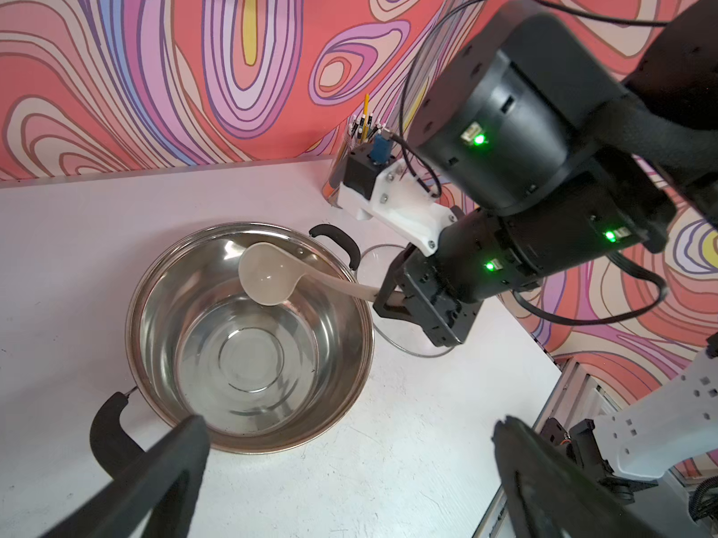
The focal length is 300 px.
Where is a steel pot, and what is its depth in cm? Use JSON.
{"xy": [194, 284], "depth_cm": 38.2}
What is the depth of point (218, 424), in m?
0.360
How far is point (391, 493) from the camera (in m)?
0.386
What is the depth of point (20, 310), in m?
0.345
